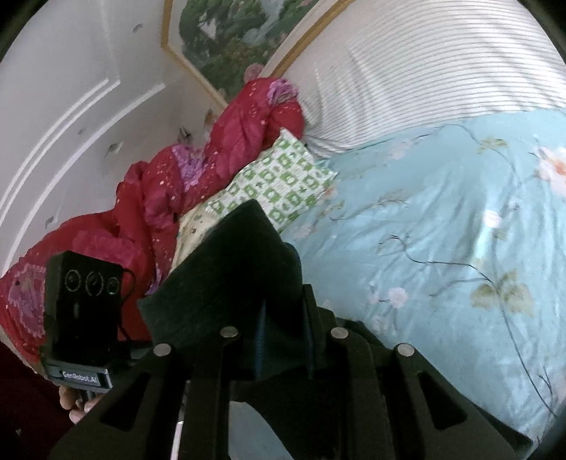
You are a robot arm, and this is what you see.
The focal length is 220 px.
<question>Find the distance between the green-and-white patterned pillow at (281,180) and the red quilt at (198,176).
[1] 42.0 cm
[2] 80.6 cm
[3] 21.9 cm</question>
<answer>[3]</answer>
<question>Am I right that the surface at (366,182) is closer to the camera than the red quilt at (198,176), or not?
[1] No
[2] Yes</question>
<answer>[2]</answer>
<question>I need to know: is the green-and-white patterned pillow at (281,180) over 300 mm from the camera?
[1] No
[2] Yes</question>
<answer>[2]</answer>
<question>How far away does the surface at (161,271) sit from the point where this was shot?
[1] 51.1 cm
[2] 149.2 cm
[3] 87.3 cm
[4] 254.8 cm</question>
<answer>[1]</answer>
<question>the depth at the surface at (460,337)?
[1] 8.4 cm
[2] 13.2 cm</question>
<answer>[2]</answer>
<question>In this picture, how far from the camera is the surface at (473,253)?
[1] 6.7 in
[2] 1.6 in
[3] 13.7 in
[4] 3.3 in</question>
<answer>[1]</answer>
